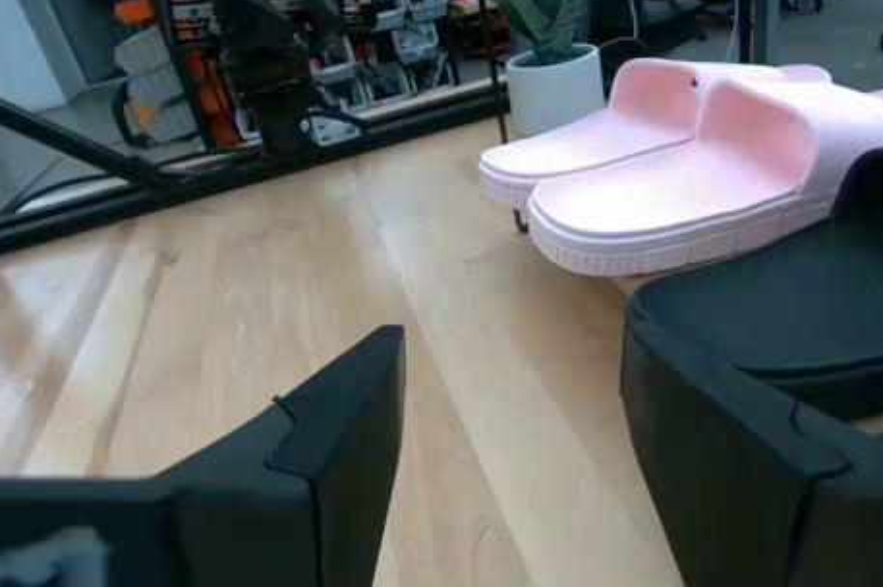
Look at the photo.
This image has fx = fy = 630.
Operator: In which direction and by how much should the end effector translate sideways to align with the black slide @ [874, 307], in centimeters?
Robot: 14.1 centimeters to the right
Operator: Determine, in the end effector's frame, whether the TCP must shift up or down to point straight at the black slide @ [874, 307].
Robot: down
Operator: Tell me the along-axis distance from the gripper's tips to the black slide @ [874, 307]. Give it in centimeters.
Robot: 10.5 centimeters
